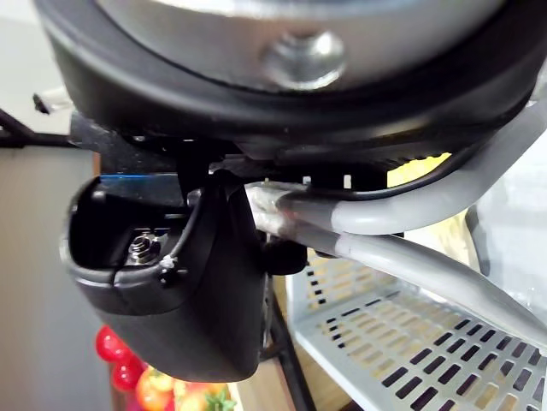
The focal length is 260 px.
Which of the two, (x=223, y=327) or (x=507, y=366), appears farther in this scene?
(x=507, y=366)

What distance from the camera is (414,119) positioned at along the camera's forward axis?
0.154 feet

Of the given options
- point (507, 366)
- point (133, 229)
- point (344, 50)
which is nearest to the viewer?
point (344, 50)

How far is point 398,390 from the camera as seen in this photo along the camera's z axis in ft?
0.660

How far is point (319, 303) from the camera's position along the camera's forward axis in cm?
29.1

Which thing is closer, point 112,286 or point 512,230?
point 112,286

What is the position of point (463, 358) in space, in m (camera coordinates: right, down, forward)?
(0.159, 0.128, 0.219)

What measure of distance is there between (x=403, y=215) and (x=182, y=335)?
0.196 feet

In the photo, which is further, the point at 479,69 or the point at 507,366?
the point at 507,366

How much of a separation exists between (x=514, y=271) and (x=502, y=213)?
58 millimetres

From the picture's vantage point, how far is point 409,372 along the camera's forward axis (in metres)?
0.212

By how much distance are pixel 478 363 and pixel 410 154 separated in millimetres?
248

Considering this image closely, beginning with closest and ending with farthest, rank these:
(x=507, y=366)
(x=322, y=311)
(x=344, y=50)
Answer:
(x=344, y=50) < (x=507, y=366) < (x=322, y=311)

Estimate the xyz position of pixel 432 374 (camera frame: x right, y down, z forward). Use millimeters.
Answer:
(126, 135, 209)

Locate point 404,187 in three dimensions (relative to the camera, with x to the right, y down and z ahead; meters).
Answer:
(0.031, -0.005, 0.064)

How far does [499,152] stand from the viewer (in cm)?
5.9

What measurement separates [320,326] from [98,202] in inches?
10.25

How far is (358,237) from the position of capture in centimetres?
7.2

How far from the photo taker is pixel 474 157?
60mm

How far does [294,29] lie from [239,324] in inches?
2.74

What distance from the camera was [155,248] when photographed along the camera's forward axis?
0.183ft

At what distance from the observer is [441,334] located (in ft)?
0.802
